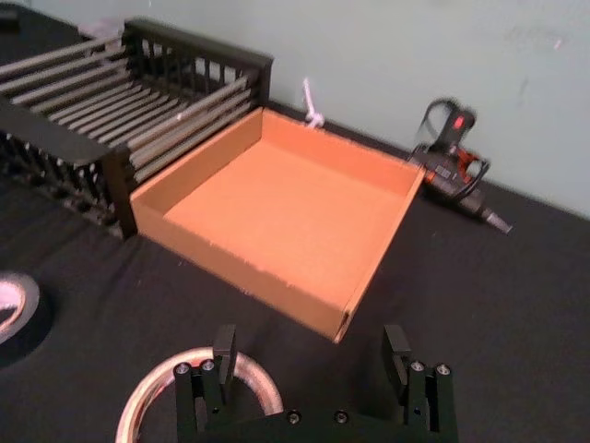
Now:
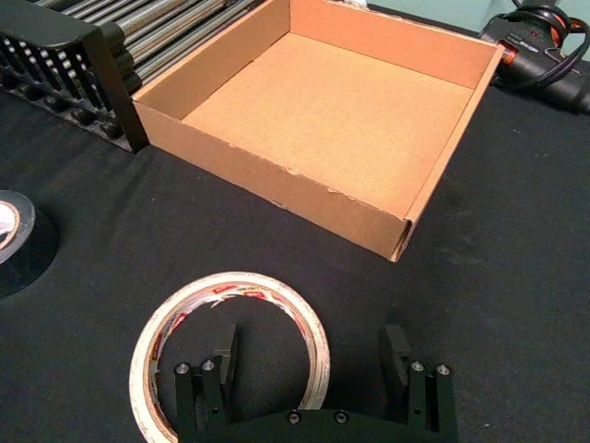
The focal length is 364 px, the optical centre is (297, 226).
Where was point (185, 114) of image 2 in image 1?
[170, 207]
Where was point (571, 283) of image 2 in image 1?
[470, 360]
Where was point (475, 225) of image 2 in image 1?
[401, 312]
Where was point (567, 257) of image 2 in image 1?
[468, 339]
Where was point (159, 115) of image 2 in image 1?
[151, 212]
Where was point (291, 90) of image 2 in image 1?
[260, 192]
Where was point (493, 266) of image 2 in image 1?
[413, 345]
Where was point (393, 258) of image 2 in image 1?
[336, 340]
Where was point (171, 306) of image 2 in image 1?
[153, 378]
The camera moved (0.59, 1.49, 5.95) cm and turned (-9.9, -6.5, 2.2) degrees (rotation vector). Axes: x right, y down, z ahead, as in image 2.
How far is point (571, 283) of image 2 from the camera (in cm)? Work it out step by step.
Same point in image 1: (470, 360)
Lens distortion: small
With the camera's turn undone = (470, 360) rotated by (9.9, 6.5, -2.2) degrees = (518, 291)
Disparity in x = 518 - 571 = -53 px
Pixels from centre = 518 - 297 = 221 px
Depth = (focal length × move right - pixels from centre × move ahead) / disparity = (364 × 0.59 - 221 × 5.95) / (-53) = (214.76 - 1314.95) / (-53) = -1100.19 / (-53) = 20.8 cm
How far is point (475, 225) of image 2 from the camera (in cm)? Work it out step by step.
Same point in image 1: (401, 312)
Lens distortion: small
With the camera's turn undone = (401, 312) rotated by (9.9, 6.5, -2.2) degrees = (446, 245)
Disparity in x = 446 - 475 = -29 px
Pixels from centre = 446 - 297 = 149 px
Depth = (focal length × move right - pixels from centre × move ahead) / disparity = (364 × 0.59 - 149 × 5.95) / (-29) = (214.76 - 886.55) / (-29) = -671.79 / (-29) = 23.2 cm
